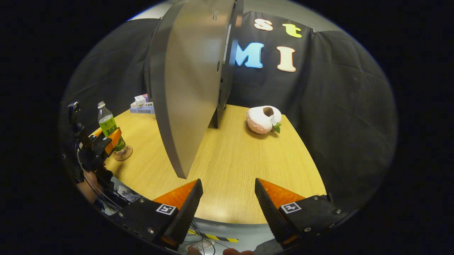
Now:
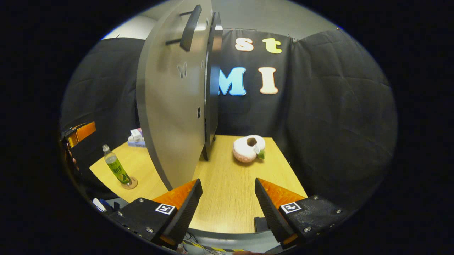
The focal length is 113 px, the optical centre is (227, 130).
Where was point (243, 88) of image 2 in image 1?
[260, 62]
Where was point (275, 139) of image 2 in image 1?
[288, 116]
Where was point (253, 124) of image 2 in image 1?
[267, 99]
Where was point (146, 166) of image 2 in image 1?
[145, 133]
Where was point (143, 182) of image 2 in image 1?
[138, 151]
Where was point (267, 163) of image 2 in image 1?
[282, 139]
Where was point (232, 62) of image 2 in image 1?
[250, 37]
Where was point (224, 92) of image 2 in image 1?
[239, 64]
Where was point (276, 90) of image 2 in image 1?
[293, 69]
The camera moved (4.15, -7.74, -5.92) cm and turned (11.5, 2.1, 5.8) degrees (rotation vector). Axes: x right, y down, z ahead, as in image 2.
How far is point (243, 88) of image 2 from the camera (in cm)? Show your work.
Match in image 1: (260, 62)
Lens distortion: too large to triangulate
Depth by eye ≈ 88.8 cm
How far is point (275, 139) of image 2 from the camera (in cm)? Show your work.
Match in image 1: (288, 116)
Lens distortion: too large to triangulate
Depth by eye ≈ 95.9 cm
